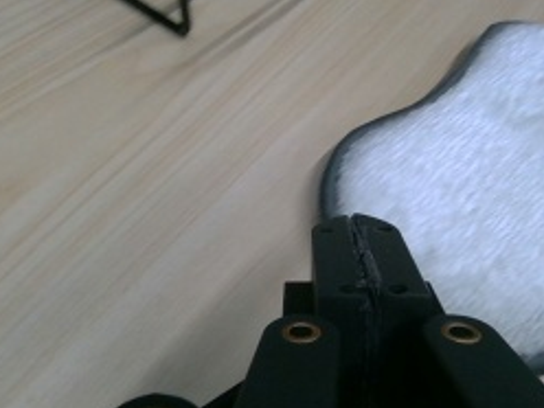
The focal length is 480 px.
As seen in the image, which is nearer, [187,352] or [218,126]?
[187,352]

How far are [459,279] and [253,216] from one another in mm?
69

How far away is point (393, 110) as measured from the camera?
193 millimetres

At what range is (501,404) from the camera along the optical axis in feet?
0.175

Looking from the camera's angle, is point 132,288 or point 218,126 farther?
point 218,126

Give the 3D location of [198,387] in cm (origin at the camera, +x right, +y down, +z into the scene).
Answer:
(-2.0, 5.0, 12.9)

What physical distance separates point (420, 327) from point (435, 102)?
0.420ft

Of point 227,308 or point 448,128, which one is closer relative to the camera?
point 227,308

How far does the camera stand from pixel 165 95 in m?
0.185

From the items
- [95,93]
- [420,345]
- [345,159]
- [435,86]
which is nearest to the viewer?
[420,345]

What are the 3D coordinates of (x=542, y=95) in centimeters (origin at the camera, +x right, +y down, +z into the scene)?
(10.9, -4.4, 18.5)

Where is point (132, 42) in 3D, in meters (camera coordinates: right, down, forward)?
(-0.056, -0.065, 0.199)

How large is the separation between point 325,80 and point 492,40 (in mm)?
79

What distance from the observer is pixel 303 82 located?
0.646ft

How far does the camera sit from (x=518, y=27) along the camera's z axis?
21.3 cm

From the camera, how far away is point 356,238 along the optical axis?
0.325 feet

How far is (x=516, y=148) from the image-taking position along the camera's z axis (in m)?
0.168

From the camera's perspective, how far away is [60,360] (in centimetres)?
13.0

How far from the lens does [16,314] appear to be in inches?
5.35

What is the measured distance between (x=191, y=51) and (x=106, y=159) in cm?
6.2

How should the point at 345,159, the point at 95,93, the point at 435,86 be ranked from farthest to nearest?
1. the point at 435,86
2. the point at 95,93
3. the point at 345,159

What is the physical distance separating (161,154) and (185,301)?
0.055 metres

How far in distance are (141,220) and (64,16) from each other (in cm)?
10.4
